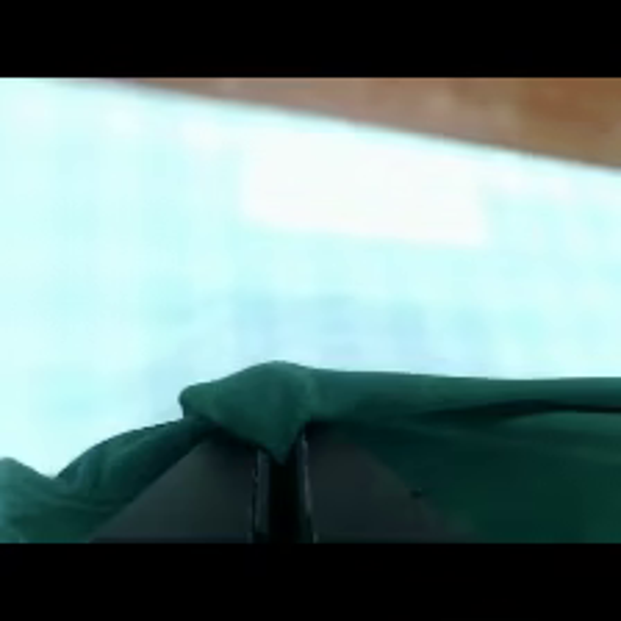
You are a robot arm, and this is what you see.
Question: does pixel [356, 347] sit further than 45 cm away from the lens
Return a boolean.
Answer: true

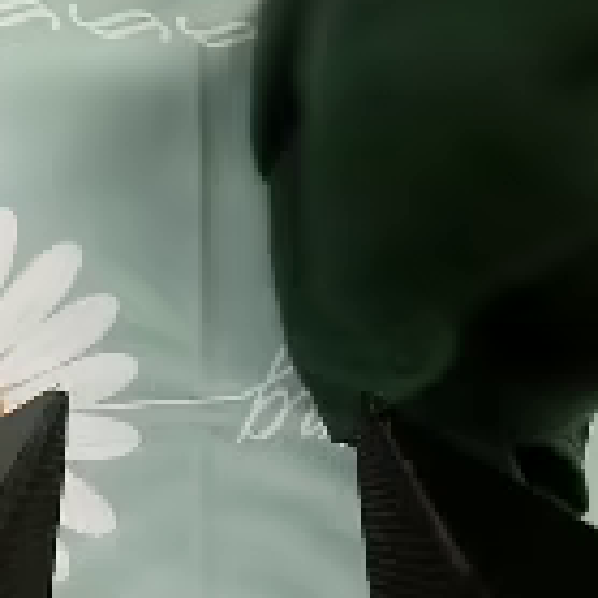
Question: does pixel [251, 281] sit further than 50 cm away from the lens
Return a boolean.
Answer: false

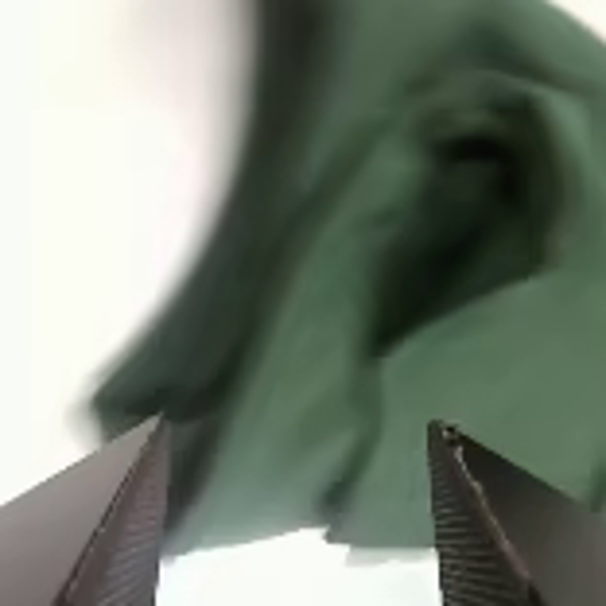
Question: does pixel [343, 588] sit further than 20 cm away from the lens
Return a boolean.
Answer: true

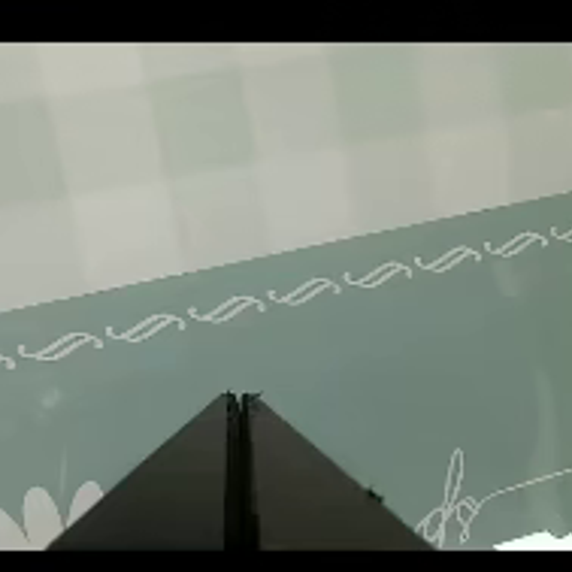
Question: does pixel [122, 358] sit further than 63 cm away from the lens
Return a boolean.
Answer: false

